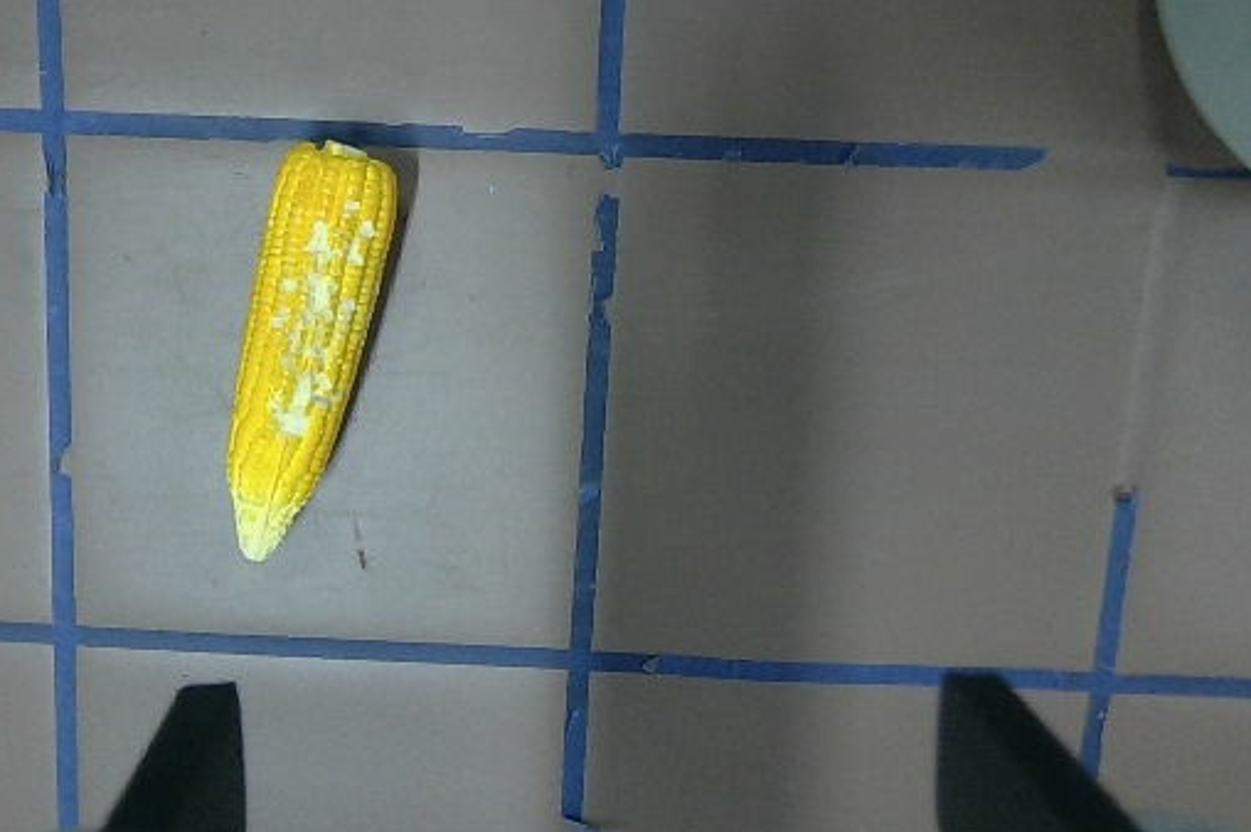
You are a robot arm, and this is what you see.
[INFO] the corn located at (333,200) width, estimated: 4.8 cm
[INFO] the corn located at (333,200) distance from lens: 45.3 cm
